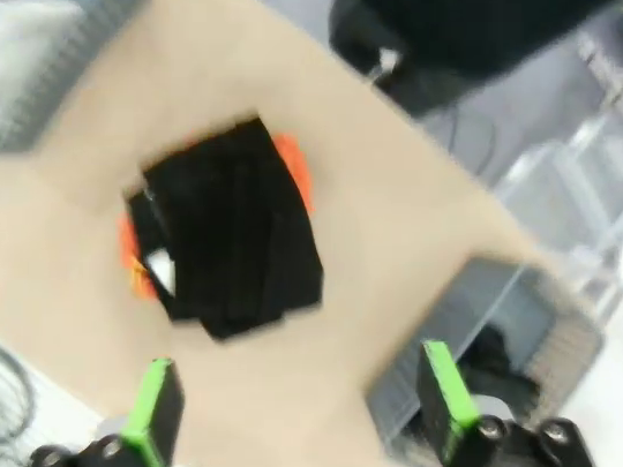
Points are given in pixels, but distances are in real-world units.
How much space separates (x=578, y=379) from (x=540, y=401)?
6.8cm

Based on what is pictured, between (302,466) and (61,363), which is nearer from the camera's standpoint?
(61,363)

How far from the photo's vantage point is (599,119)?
140.7 centimetres

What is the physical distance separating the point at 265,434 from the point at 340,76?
19.74 inches

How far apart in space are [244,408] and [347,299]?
0.213 m

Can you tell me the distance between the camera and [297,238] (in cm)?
43.1

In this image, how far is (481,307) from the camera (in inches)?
18.13

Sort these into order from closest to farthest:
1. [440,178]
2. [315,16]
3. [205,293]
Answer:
[205,293], [440,178], [315,16]

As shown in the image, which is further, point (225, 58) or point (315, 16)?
point (315, 16)

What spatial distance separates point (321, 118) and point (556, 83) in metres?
1.486

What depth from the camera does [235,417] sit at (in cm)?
54.8

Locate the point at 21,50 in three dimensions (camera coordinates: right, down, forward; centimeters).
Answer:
(-31.9, -20.6, 35.2)

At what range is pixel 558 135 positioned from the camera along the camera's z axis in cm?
151.0

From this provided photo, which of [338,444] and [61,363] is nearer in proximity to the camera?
[61,363]

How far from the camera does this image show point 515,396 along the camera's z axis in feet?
1.524

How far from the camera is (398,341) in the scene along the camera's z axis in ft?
1.852

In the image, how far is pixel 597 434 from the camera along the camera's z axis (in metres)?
1.116

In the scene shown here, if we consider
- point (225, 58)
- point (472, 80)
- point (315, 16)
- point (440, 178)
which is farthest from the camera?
point (315, 16)

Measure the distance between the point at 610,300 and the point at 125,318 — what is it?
6.458 feet

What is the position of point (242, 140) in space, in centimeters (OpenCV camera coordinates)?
(-6.4, -8.7, 38.3)

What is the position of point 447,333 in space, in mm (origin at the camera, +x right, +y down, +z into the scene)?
(166, 122, 488)

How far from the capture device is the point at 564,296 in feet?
1.542

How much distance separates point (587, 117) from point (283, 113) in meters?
1.651
